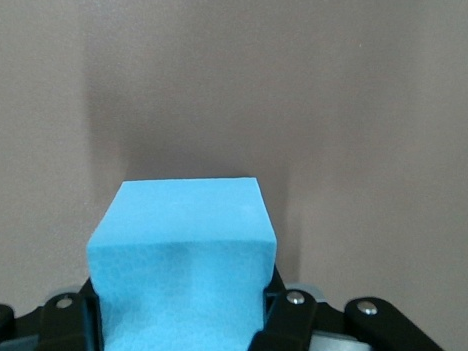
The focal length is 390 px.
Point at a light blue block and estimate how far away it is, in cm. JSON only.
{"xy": [182, 250], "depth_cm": 11.8}
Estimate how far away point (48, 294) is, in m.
0.181
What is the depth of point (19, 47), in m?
0.162
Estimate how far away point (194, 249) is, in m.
0.119
